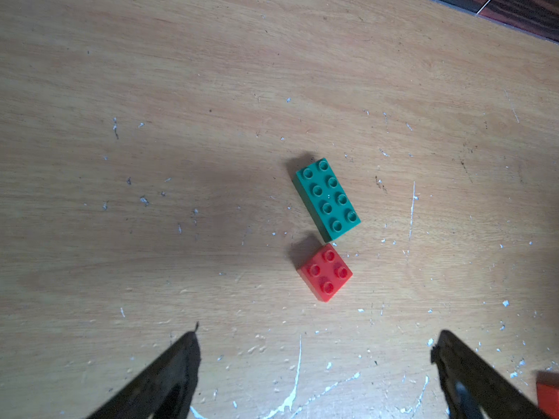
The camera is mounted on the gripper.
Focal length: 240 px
Q: lateral offset of the teal brick located at (322, 192) from the end effector's fingertips. Use m.
Right 0.010 metres

Would the teal brick located at (322, 192) remain out ahead of the end effector after it moves 0.06 metres forward? Yes or no?
Yes

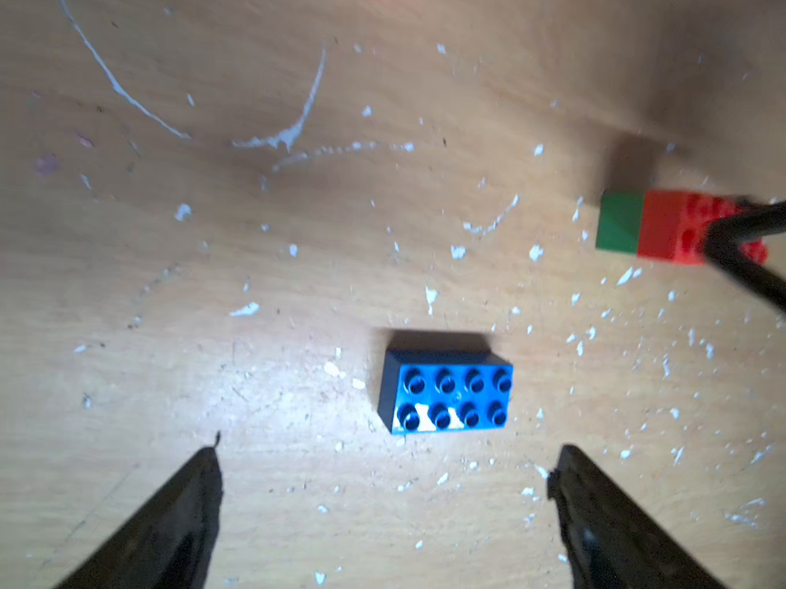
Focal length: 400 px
Q: lateral offset of the blue brick located at (438, 387) from the end effector's fingertips. Use m.
Right 0.029 metres

Would the blue brick located at (438, 387) remain out ahead of the end effector after it moves 0.04 metres forward? Yes or no?
Yes

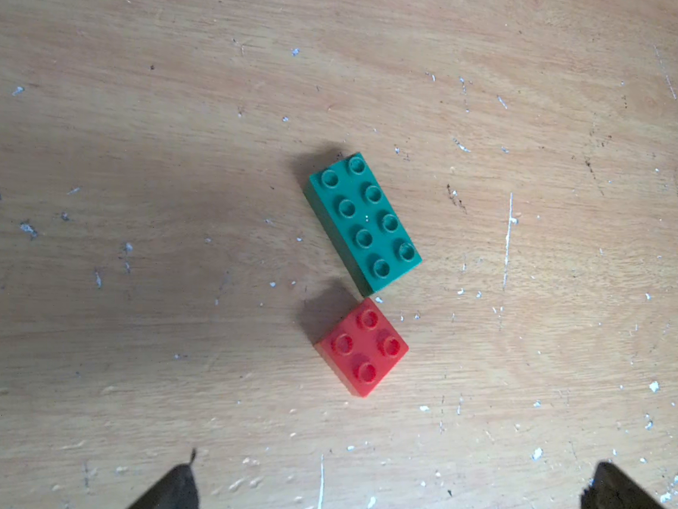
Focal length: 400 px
Q: lateral offset of the small green lego brick located at (345, 195) from the end effector's fingertips. Use m.
Left 0.018 metres

Would the small green lego brick located at (345, 195) remain out ahead of the end effector after it moves 0.3 metres forward? Yes or no?
No

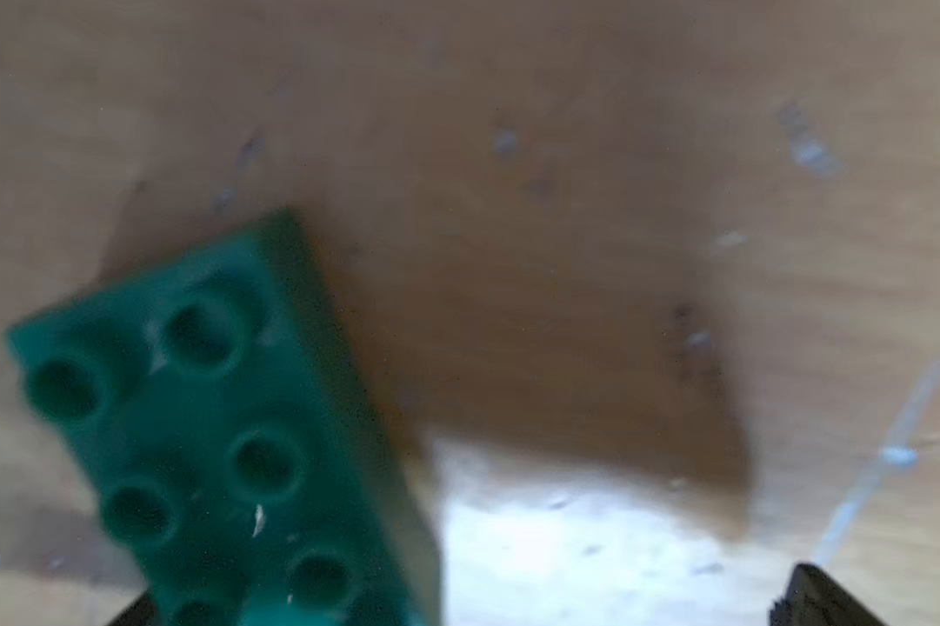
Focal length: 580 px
Q: lateral offset of the teal long lego brick located at (196, 389) from the end effector's fingertips. Use m.
Left 0.034 metres

